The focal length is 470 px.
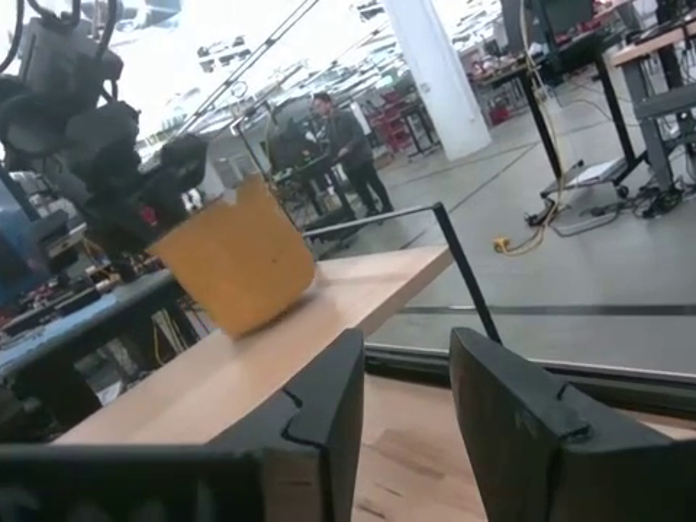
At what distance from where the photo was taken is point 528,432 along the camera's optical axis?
6.5 centimetres

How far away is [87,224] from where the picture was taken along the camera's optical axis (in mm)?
421

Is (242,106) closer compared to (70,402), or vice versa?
(70,402)

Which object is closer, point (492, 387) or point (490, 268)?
point (492, 387)

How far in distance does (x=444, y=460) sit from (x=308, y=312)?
15.4 centimetres

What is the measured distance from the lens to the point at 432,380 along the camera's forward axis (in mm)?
459

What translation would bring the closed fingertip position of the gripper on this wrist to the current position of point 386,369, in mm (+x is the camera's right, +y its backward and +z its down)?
(29, -408, 100)

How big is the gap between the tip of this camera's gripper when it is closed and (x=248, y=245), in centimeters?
27.2

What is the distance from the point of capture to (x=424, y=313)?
8.722 ft

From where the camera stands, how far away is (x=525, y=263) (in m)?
2.620

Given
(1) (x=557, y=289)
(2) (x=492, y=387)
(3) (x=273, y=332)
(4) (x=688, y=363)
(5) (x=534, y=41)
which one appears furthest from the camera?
(5) (x=534, y=41)

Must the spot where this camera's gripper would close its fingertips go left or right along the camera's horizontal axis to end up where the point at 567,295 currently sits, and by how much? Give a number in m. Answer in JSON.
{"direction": "right", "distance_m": 0.986}

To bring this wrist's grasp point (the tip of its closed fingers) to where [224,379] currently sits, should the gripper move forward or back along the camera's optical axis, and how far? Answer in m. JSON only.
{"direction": "forward", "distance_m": 0.205}

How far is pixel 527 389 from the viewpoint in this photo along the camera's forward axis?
0.236 feet

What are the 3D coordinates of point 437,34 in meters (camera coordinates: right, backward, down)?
(0.830, -4.338, -2.112)

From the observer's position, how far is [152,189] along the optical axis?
44.5cm

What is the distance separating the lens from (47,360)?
0.927 metres

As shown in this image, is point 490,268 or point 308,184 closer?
point 490,268

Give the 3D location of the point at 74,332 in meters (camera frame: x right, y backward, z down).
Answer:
(-0.558, -0.967, 0.147)

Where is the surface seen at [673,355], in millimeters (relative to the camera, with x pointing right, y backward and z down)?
(1043, -1461, 304)

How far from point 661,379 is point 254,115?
181.95 inches

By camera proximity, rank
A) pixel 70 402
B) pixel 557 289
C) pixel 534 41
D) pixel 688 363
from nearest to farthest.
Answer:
pixel 70 402
pixel 688 363
pixel 557 289
pixel 534 41

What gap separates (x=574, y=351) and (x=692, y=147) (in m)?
1.701

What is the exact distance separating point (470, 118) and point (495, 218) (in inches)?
60.93

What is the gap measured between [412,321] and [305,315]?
2343mm

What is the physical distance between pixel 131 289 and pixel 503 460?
122.5 cm

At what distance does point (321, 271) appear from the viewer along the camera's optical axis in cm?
45.5
